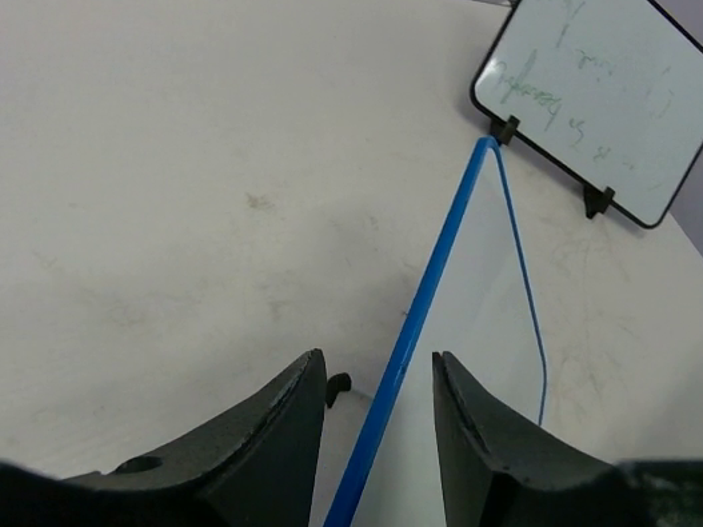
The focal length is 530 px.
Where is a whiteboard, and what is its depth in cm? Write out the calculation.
Location: (606, 84)
Endpoints: (554, 157), (659, 10)
Apparent span = sqrt((659 - 554)^2 + (157 - 10)^2) = 181 px
Actual span: about 20.4 cm
Depth = focal length * actual span / apparent span = 530 * 20.4 / 181 = 59.7 cm
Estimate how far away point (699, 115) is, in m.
0.623
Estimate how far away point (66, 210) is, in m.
0.288
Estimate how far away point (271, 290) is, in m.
0.336
